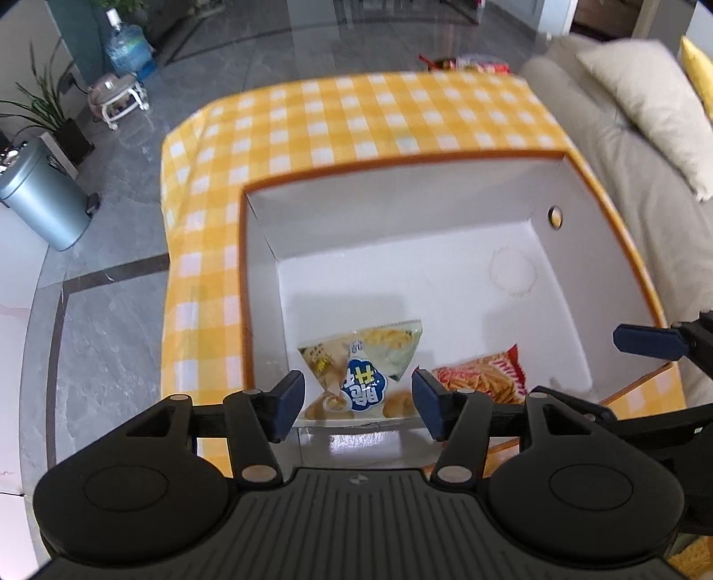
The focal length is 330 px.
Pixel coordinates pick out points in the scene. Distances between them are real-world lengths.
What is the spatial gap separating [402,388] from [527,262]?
8.20 inches

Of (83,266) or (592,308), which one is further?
(83,266)

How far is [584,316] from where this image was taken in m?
0.27

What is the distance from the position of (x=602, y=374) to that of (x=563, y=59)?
31.42 inches

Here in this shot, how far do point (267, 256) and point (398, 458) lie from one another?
207mm

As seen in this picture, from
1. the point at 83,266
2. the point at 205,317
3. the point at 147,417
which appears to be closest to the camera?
the point at 147,417

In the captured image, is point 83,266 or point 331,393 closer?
point 331,393

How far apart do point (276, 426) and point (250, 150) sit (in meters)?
0.41

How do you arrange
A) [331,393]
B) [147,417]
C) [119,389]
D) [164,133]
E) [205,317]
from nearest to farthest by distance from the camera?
[147,417], [331,393], [205,317], [119,389], [164,133]

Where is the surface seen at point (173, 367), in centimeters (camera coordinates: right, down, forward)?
(-18.2, 6.8, 28.6)

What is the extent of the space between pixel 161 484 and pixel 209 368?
0.849 feet

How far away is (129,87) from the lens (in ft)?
3.58

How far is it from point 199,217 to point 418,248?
25.9cm

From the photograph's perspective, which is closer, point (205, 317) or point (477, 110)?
point (205, 317)

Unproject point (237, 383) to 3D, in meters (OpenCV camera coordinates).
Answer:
(-0.110, 0.077, 0.283)

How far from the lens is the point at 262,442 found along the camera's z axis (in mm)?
72

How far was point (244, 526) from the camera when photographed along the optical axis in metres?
0.04

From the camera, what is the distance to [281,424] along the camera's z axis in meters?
0.11

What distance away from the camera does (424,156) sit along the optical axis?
9.37 inches

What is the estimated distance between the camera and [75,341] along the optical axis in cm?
72.8

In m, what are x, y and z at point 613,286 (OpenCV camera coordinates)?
(0.220, -0.010, 0.225)

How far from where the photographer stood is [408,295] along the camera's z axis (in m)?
0.31

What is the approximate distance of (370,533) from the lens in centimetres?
4.5
